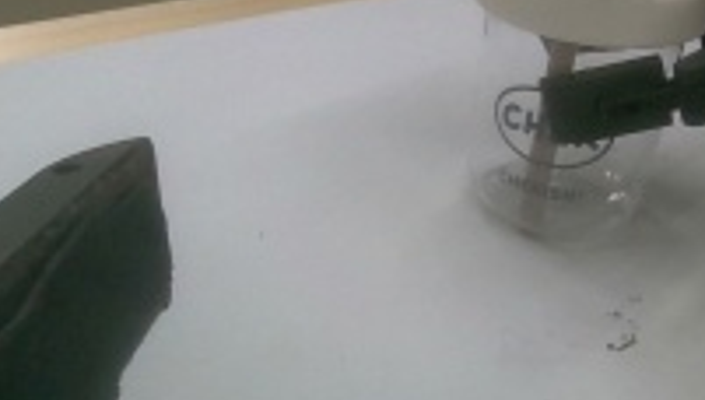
From where this photo was taken, how far away is the jar located at (552,180)?
The depth of the jar located at (552,180) is 0.264 m.

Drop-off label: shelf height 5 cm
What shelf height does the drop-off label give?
The label gives a shelf height of 5 cm.

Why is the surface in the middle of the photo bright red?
The surface isn't red; it is a pale white or light grey.

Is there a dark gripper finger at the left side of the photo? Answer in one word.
Yes

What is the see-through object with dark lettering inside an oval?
It looks like a clear jar or bottle with a printed logo.

What is the Euclidean distance between pixel (450,292) and the jar located at (552,180)?
As the crow flies, pixel (450,292) to the jar located at (552,180) is 0.053 m.

